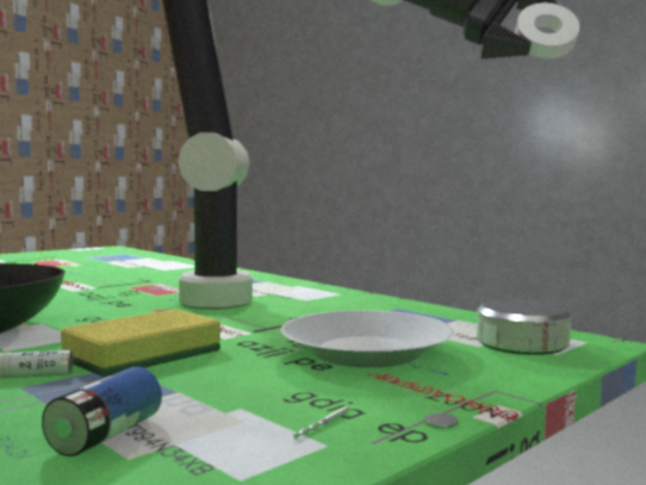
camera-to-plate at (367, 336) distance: 61.2cm
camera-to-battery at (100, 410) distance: 36.9cm
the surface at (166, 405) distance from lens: 44.5cm
